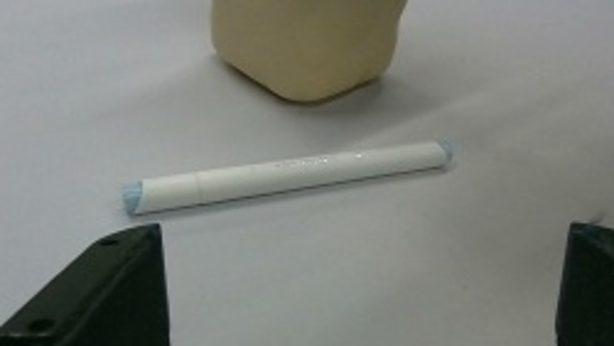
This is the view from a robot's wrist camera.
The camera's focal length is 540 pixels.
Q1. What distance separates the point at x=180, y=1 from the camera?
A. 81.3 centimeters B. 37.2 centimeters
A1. B

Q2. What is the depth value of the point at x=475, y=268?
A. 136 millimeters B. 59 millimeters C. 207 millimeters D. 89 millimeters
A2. C

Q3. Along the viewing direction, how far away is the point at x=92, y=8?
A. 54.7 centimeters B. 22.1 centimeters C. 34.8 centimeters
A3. C

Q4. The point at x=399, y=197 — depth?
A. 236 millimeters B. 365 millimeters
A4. A

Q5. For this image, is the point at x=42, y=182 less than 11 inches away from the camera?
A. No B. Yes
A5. B

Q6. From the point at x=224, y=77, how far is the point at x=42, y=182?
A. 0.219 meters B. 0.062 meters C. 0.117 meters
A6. C

